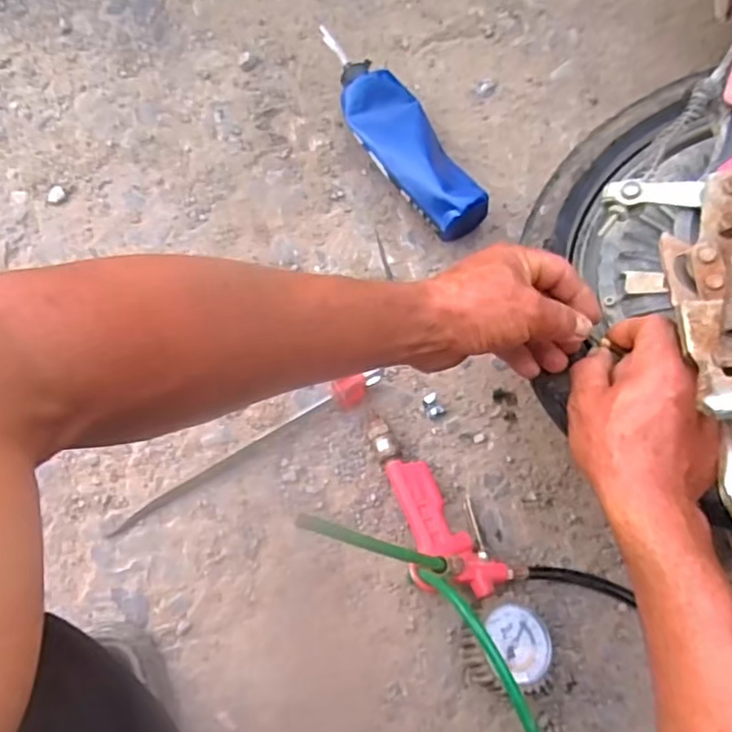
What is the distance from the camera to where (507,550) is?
54.4cm

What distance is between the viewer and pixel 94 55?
680mm

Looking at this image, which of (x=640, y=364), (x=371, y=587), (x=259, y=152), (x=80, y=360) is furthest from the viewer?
(x=259, y=152)

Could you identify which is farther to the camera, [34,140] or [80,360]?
[34,140]

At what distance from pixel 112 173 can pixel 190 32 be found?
0.183 m

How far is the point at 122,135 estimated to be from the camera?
25.64 inches

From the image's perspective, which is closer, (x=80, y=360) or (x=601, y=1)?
(x=80, y=360)

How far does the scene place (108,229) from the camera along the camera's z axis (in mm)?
621

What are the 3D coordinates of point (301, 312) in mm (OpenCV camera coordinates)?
(-32, -26, 311)

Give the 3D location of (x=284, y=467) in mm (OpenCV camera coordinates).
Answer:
(-72, 90, 558)

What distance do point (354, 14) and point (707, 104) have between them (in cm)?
39.8

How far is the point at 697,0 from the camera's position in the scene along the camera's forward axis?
674 mm

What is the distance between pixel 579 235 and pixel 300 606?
38.2cm

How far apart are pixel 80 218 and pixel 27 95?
16.6 centimetres

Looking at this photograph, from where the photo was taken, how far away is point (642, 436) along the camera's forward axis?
373 millimetres

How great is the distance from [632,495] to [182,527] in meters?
0.370

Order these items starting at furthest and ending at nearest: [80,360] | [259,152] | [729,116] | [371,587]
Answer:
1. [259,152]
2. [371,587]
3. [729,116]
4. [80,360]

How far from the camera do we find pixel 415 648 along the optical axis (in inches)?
20.51

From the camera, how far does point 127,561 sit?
541 mm

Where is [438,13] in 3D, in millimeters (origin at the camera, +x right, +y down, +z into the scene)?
(78, -381, 681)

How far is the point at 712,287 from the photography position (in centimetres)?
38.1

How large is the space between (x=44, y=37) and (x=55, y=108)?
0.311 feet

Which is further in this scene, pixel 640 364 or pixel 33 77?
pixel 33 77
